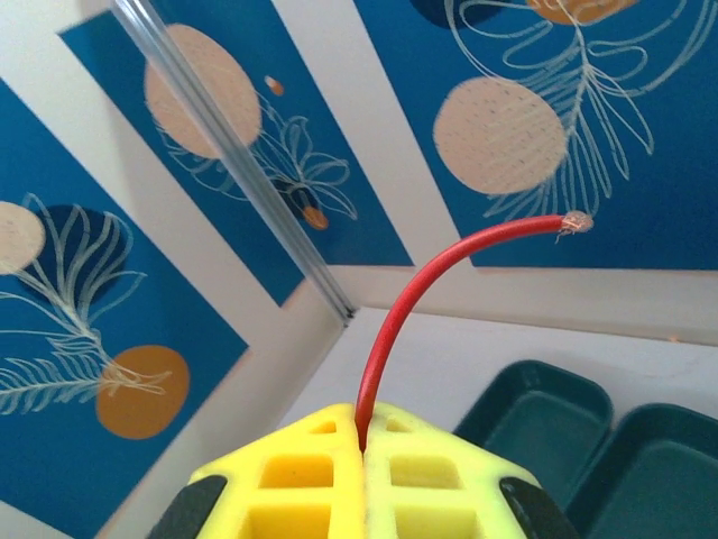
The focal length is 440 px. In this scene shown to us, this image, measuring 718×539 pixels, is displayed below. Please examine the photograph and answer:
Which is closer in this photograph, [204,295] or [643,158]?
[643,158]

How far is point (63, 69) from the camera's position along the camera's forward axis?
669 mm

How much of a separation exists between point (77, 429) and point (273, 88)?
0.62m

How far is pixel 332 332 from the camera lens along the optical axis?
1085mm

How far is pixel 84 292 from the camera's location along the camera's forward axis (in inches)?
27.29

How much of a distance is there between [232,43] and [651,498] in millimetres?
838

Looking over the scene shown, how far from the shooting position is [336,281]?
104.4 centimetres

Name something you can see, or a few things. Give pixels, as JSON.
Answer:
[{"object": "red cable", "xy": [377, 348]}]

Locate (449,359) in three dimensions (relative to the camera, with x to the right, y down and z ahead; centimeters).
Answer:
(16.9, 16.5, 80.4)

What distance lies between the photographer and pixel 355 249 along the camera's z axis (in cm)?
91.5

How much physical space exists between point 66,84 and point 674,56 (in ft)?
2.61

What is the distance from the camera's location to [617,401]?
60.4 cm

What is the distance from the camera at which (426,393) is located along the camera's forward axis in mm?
772

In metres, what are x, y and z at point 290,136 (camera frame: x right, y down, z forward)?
(-0.117, -0.234, 0.774)

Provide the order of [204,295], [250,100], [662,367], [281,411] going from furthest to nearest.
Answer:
[281,411] → [204,295] → [250,100] → [662,367]

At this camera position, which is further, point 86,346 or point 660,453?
point 86,346

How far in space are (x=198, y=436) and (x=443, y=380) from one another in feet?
1.56

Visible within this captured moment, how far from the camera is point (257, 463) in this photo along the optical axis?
68 millimetres
